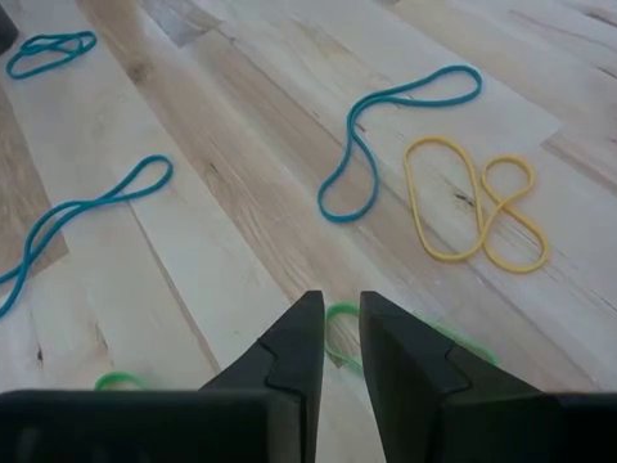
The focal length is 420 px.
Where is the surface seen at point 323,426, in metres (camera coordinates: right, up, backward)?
(0.006, -0.081, -0.174)

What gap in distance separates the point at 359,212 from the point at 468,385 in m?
0.163

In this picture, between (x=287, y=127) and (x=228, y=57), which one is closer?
(x=287, y=127)

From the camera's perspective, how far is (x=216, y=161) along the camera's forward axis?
0.256 meters

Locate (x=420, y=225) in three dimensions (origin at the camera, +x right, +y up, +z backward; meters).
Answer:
(0.056, 0.003, -0.211)

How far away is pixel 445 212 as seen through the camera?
0.213 meters

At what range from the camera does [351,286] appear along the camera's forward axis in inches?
7.97

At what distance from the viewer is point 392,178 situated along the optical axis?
228mm

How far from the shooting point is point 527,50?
0.256 metres

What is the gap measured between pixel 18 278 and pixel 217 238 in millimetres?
120

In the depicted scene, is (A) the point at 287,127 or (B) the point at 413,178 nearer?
(B) the point at 413,178

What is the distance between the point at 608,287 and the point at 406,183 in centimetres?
10.2

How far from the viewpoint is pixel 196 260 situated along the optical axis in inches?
8.81

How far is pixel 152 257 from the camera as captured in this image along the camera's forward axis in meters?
0.230

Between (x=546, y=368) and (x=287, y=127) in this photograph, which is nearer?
(x=546, y=368)

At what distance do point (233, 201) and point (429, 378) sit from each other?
0.623 ft

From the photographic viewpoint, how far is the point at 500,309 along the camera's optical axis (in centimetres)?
18.6
